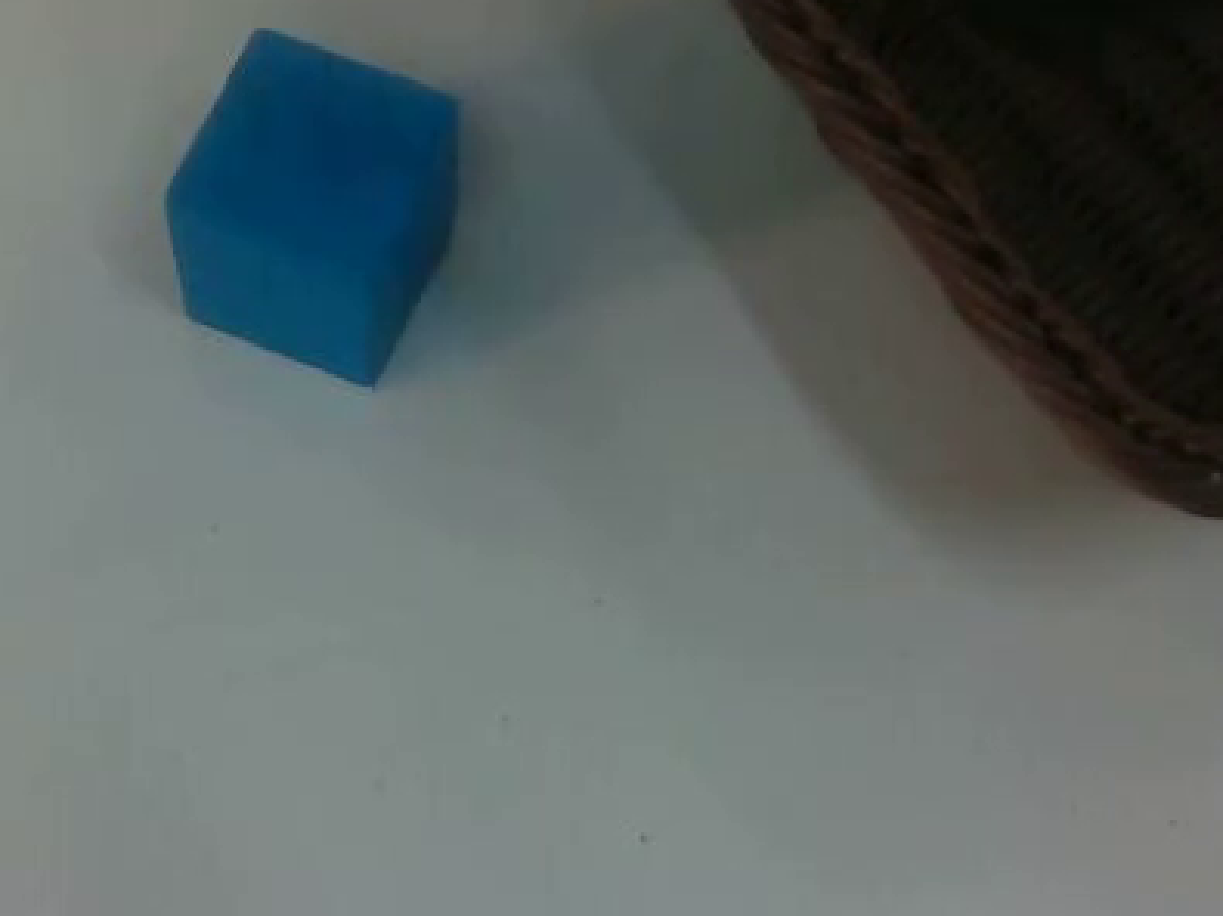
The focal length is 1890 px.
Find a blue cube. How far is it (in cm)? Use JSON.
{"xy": [314, 190], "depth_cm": 40.7}
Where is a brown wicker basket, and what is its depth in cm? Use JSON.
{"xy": [1137, 205], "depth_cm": 44.6}
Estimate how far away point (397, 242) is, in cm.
40.8
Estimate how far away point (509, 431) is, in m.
0.441
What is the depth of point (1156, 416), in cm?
37.2
